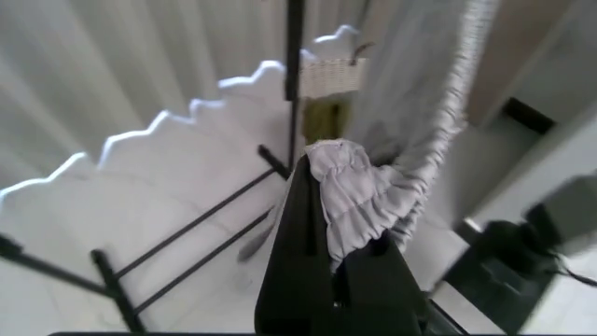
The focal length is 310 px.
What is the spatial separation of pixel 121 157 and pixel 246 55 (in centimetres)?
73.2

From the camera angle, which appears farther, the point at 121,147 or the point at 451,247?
the point at 121,147

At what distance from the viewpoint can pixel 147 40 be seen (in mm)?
1095

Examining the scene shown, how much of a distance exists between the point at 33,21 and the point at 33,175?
59.4cm

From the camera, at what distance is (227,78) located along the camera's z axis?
4.924 feet

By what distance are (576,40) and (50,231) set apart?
211.1 cm

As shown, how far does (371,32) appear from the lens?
1.622 meters

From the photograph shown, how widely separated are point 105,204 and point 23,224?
27.8 cm

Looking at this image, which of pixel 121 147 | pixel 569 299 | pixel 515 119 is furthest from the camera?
pixel 515 119

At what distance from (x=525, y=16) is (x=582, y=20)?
0.620ft

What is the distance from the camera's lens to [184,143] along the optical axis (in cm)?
133.7

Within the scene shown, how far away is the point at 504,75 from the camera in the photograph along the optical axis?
1.275 m

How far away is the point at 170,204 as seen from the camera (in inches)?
46.18

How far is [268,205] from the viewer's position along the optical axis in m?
1.180

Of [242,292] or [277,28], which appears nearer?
[242,292]

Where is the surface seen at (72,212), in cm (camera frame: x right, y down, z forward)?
(-84.6, 16.4, 113.6)

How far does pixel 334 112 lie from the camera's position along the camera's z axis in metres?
0.788

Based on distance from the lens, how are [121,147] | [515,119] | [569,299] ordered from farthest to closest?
[515,119] → [121,147] → [569,299]

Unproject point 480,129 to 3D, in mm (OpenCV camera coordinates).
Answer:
(894, -192, 1454)

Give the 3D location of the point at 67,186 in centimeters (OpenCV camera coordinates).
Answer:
(-90.7, 6.9, 119.2)

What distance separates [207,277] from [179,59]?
0.859 metres

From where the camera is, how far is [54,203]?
115.1 centimetres

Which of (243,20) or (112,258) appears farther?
(243,20)
